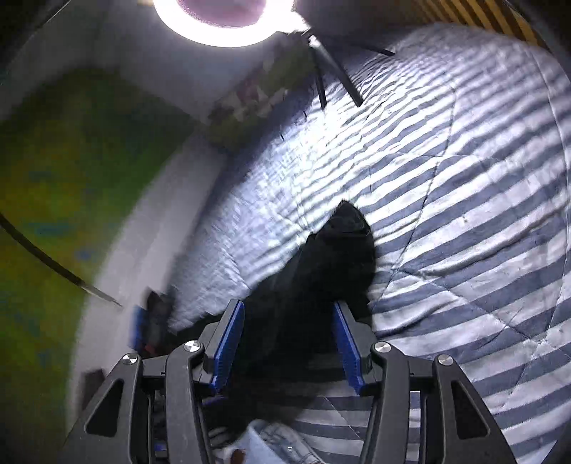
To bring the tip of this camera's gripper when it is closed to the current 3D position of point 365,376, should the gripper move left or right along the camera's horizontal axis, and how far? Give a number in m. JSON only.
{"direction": "right", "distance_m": 0.028}

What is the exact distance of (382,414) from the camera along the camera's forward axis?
4.4 cm

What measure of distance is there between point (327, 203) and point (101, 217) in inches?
45.28

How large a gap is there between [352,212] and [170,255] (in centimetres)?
115.6

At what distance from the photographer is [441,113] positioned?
0.15 meters

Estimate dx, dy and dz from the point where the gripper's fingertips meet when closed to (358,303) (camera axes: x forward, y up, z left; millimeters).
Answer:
(17, -4, -51)

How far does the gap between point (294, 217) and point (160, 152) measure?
133.9 cm

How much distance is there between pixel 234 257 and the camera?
1.421 feet

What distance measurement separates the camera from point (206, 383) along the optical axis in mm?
61

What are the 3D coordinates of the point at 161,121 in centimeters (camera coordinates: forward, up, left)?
(124.8, 91.2, 90.2)

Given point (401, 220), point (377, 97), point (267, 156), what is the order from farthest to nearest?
point (267, 156), point (377, 97), point (401, 220)

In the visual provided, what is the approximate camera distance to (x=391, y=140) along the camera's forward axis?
200 millimetres

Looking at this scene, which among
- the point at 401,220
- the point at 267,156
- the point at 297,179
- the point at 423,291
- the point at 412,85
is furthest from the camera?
the point at 267,156

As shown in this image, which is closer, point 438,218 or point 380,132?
point 438,218

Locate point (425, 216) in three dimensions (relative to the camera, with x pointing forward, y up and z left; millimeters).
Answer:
(136, 21, -102)

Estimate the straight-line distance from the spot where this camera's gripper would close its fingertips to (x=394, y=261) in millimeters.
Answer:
83

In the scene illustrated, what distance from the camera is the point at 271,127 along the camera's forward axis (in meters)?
0.79

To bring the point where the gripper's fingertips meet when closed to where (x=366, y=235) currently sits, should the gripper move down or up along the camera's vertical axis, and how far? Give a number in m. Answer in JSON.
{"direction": "up", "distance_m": 0.045}

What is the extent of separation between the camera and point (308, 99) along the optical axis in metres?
0.61

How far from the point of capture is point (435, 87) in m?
0.17

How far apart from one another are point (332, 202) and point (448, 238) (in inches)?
5.87

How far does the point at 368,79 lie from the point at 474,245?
0.40 metres

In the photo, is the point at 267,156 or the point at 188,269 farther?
the point at 188,269

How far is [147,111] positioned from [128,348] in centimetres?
155.6

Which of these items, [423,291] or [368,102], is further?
[368,102]

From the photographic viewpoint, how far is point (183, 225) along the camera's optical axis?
121.5 centimetres

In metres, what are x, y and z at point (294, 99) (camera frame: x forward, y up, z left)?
(0.779, 0.612, -0.040)
